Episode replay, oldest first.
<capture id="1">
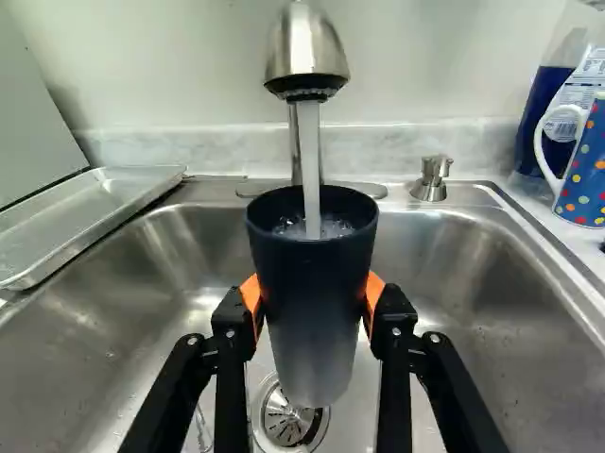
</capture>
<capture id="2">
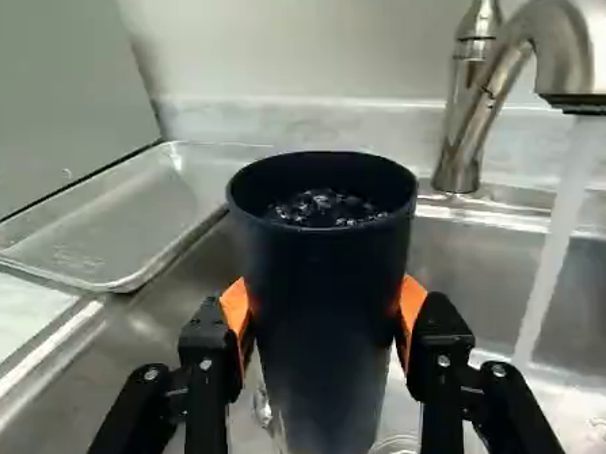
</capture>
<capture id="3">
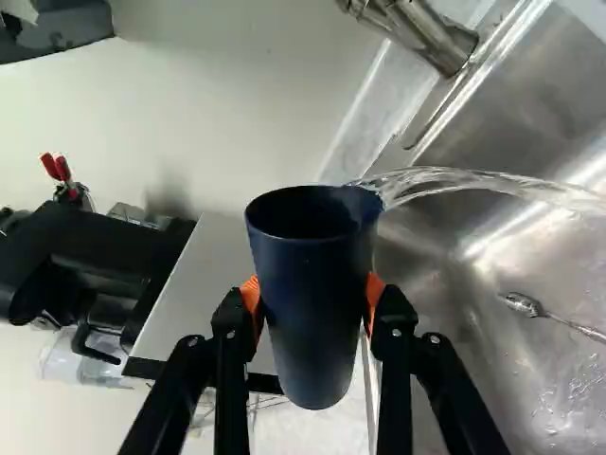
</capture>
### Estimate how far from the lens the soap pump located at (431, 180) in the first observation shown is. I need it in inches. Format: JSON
{"result_in": 13.3}

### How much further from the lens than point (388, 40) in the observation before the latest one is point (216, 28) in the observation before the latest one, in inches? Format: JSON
{"result_in": 2.9}

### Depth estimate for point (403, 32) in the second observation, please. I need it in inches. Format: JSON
{"result_in": 16.1}

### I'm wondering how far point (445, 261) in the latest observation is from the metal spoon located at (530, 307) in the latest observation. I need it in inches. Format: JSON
{"result_in": 5.3}

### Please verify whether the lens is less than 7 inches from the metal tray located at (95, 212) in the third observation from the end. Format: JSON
{"result": false}

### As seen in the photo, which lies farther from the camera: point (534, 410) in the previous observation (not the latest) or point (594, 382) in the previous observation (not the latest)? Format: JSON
{"result": "point (594, 382) in the previous observation (not the latest)"}

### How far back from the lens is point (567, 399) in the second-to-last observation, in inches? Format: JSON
{"result_in": 14.3}

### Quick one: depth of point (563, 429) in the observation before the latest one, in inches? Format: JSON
{"result_in": 13.5}

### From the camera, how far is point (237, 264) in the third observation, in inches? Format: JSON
{"result_in": 20.2}

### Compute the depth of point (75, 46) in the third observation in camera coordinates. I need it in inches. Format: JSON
{"result_in": 11.9}

